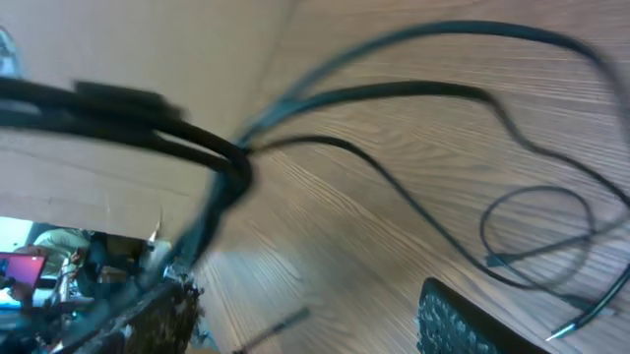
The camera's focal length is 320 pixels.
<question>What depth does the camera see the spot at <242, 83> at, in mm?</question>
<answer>Roughly 863 mm.</answer>
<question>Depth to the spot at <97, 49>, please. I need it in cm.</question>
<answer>Roughly 67.2 cm.</answer>
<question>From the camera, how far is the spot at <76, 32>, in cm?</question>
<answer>Roughly 64.5 cm.</answer>
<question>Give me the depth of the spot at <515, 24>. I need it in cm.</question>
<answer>Roughly 40.2 cm.</answer>
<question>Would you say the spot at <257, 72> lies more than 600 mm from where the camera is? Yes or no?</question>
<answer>Yes.</answer>
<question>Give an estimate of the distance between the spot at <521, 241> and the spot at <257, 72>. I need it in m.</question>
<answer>Roughly 0.744 m.</answer>
